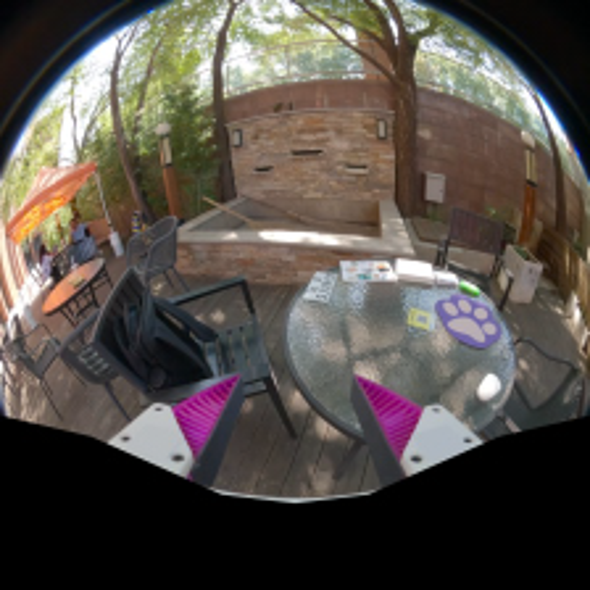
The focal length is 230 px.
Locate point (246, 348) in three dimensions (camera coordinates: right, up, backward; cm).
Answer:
(-23.3, -26.0, -105.8)

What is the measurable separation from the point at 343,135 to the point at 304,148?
627mm

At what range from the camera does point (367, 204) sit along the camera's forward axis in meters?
3.088

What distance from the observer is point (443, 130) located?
2.158m

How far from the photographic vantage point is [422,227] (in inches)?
99.62

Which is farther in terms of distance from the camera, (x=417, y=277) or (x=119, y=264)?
(x=119, y=264)

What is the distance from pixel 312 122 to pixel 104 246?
5.197 metres

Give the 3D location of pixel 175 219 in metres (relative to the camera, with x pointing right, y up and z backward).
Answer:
(-1.079, 0.667, -1.791)

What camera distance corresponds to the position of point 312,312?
28.13 inches

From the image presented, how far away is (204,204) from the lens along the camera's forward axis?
10.823 feet

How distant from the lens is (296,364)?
1.831 ft

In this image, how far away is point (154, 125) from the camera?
6.893ft

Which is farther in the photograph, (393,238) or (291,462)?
(393,238)

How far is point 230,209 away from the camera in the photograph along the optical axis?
3.267m

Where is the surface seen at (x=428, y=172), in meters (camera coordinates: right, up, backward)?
(1.993, 1.830, -2.669)

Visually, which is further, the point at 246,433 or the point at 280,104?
the point at 280,104

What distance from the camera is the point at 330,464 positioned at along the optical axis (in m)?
0.910

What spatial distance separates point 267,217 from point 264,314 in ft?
7.661

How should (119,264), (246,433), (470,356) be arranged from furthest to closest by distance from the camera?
(119,264), (246,433), (470,356)

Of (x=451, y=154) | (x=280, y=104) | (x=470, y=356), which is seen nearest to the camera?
(x=470, y=356)

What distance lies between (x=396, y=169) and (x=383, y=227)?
1.459 m

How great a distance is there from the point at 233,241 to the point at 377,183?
7.392 ft

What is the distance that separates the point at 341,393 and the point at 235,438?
3.014 feet
